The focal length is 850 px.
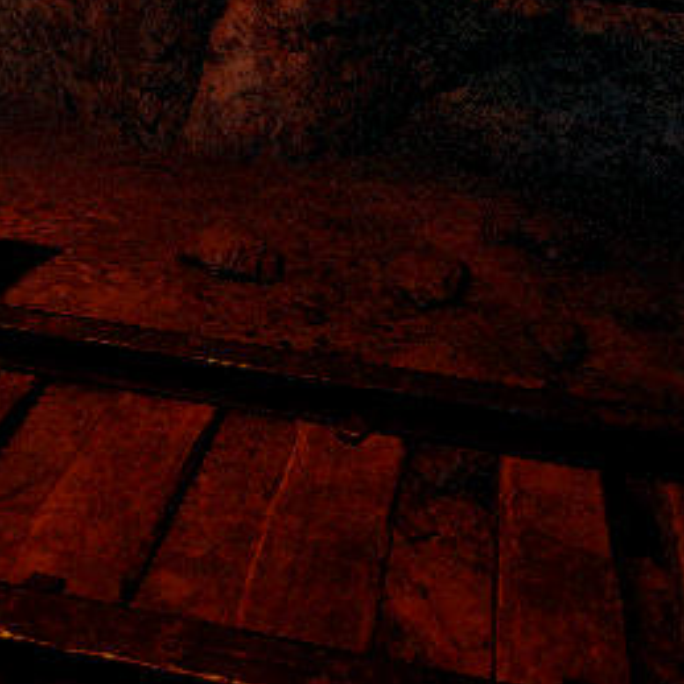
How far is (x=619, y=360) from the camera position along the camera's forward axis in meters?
2.54

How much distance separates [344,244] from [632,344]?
0.96 meters

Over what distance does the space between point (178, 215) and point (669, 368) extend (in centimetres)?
165

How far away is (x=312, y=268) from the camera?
264 centimetres

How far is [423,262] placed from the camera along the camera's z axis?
2.54 meters

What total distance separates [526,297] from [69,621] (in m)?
1.87

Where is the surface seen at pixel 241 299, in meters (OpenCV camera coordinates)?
(-0.28, -0.13, 2.39)

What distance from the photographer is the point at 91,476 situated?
165 centimetres

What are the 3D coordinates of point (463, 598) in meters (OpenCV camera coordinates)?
(0.23, 0.46, 1.64)

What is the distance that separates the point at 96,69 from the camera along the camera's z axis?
3.50 meters

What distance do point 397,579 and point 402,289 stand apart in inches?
43.0

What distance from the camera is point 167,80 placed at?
3.14 m

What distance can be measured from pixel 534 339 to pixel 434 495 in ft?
2.69

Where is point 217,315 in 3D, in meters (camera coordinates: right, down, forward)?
(-0.33, -0.08, 2.25)

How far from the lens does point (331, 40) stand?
3168 mm

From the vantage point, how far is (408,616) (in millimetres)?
1548

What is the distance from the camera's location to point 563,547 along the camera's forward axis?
1.58 meters
